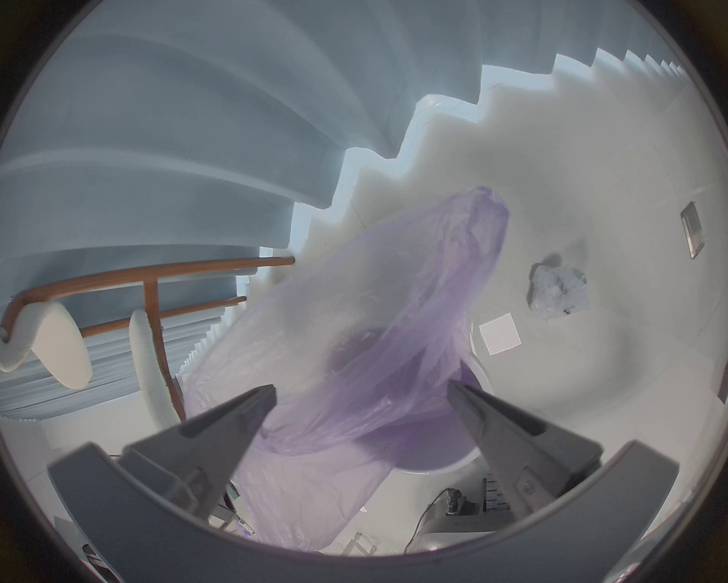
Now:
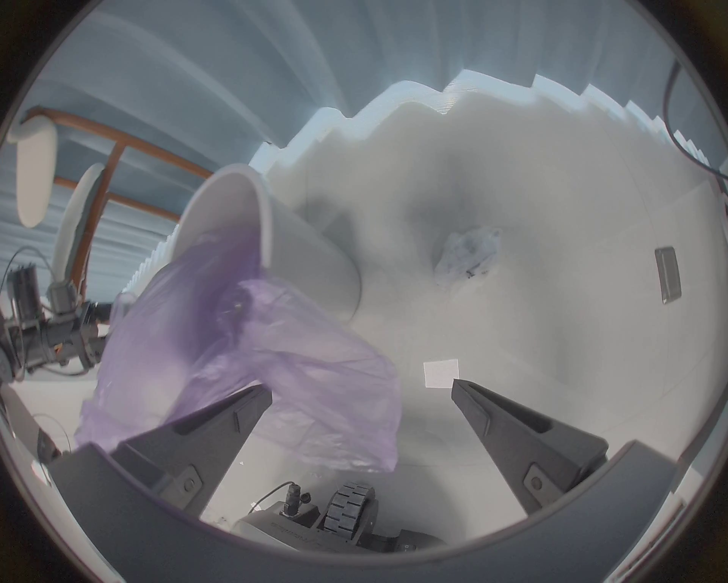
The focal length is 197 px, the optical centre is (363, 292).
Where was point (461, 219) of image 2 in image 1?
[540, 250]
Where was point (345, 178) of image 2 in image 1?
[414, 228]
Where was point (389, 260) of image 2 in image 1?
[489, 302]
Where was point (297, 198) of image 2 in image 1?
[367, 258]
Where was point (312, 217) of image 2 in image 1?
[396, 276]
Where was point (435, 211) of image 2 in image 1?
[517, 247]
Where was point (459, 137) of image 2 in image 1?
[511, 156]
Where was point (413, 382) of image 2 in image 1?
[527, 389]
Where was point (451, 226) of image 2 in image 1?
[534, 258]
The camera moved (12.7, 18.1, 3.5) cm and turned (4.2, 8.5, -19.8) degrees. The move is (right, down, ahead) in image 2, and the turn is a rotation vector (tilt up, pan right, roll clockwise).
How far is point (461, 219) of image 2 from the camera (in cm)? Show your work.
Match in image 1: (540, 250)
Lens distortion: too large to triangulate
Depth ≈ 30.9 cm
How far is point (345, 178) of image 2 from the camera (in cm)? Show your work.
Match in image 1: (414, 228)
Lens distortion: too large to triangulate
Depth ≈ 40.5 cm
